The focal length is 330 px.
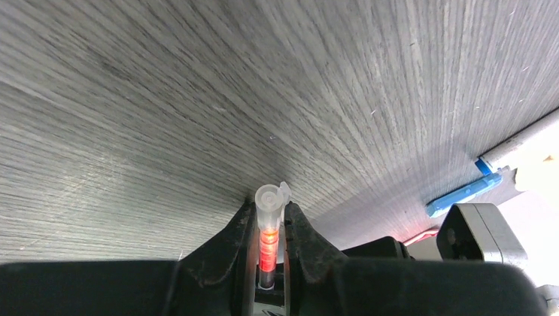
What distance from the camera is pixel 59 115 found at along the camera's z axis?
0.225ft

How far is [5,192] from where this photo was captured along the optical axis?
8.0 centimetres

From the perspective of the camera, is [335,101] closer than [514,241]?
Yes

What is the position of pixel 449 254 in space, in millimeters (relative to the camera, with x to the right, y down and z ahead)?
(104, 59, 199)

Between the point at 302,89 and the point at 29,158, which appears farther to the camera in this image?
the point at 302,89

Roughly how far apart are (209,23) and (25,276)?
0.054m

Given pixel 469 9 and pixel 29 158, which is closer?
pixel 29 158

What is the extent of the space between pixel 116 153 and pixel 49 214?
0.105 ft

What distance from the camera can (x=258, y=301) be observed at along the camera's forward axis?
7.37 inches

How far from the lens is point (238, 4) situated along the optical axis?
66mm

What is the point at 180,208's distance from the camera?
0.125 meters

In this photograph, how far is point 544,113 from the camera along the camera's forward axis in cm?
23.1

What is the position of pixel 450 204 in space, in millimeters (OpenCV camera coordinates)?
(167, 45, 320)

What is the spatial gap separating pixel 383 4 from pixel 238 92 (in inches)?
1.67

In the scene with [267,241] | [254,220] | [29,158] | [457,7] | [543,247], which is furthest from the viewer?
[543,247]

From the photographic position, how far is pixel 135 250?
0.456 feet

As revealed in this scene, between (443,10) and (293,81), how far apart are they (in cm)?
4.7

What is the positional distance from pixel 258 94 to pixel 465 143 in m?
0.174

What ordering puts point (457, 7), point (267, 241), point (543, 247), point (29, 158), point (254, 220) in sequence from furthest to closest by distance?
point (543, 247) > point (267, 241) > point (254, 220) > point (457, 7) > point (29, 158)

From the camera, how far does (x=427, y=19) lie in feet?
0.308

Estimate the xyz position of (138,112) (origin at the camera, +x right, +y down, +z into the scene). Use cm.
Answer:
(-3.4, -1.1, 7.7)

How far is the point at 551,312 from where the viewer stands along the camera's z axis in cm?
15.8

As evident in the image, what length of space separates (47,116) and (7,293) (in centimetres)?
4.8
